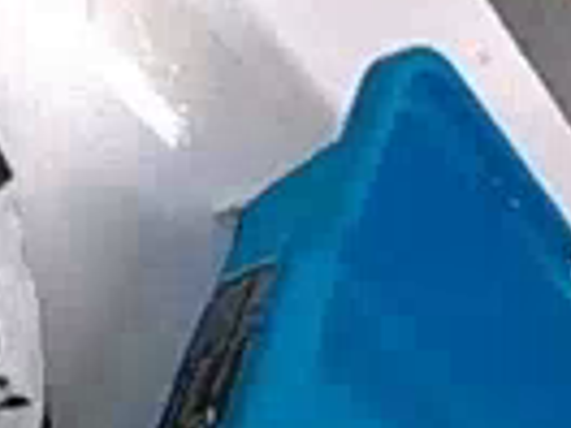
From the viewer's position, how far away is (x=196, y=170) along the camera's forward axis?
11.79 inches

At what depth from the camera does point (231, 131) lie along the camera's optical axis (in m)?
0.316

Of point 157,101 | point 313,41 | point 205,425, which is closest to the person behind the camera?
point 205,425

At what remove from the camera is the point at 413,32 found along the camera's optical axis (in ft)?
1.378

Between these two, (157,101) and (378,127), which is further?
(157,101)

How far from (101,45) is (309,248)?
0.096 meters

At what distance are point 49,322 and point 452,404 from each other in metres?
0.200

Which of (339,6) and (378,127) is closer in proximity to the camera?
(378,127)

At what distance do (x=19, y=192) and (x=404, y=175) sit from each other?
0.124 meters

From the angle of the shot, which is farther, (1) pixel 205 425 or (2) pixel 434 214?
(2) pixel 434 214

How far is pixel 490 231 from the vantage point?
1.050 feet

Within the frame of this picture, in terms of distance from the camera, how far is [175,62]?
0.302 m

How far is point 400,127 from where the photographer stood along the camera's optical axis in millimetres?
289

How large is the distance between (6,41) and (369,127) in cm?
10.0

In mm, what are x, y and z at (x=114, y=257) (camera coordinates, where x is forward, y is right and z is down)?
(266, -49, 13)

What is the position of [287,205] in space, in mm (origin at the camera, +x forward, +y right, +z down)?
(271, 0, -2)

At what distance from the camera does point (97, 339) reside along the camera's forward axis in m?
0.255

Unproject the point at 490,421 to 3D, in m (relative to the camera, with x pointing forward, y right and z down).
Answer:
(0.394, 0.087, 0.089)

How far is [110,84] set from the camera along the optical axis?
27.9 cm

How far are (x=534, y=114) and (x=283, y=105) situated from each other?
0.212 metres

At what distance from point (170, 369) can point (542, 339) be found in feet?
0.507

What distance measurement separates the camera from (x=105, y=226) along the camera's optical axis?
0.267 m

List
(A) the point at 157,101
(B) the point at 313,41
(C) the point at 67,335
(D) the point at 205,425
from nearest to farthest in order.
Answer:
(D) the point at 205,425 → (C) the point at 67,335 → (A) the point at 157,101 → (B) the point at 313,41
